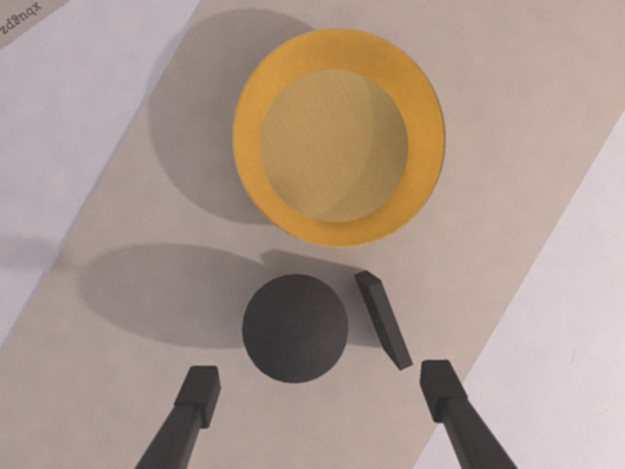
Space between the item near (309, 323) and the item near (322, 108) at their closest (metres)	0.017
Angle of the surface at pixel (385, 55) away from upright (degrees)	29
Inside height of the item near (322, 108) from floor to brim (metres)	0.021
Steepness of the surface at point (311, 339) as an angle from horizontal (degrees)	12
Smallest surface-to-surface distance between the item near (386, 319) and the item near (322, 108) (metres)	0.019
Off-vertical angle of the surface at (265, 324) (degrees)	51
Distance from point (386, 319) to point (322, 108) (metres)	0.125
